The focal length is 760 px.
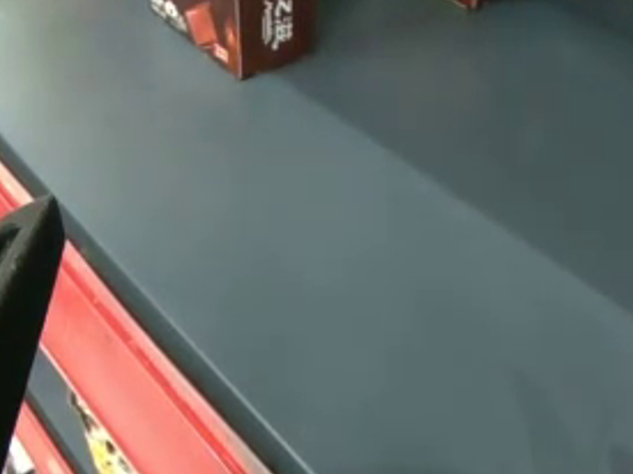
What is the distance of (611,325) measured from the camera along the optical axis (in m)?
0.256

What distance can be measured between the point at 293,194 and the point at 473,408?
11.5 cm

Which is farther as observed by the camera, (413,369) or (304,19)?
(304,19)

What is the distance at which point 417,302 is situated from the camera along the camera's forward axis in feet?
0.858

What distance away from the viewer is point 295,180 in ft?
1.011

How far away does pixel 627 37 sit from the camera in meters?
0.395

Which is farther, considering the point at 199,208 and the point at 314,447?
the point at 199,208

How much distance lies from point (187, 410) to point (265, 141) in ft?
0.436

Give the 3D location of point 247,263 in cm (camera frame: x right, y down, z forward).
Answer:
(-2.5, 1.0, 27.4)

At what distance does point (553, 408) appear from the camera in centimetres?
23.1

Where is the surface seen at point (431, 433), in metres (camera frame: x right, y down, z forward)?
(0.034, 0.059, 0.224)

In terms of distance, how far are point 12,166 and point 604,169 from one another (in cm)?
25.2

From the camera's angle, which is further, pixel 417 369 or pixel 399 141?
pixel 399 141

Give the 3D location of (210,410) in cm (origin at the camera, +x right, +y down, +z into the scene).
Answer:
(-3.2, 5.4, 23.3)

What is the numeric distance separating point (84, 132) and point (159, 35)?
8.6 cm

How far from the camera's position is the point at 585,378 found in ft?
0.786

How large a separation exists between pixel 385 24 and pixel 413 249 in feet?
0.552

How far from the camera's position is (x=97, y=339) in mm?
271

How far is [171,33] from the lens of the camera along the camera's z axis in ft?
1.287

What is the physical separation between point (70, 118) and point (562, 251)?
0.218 m

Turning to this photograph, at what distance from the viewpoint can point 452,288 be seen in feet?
0.874
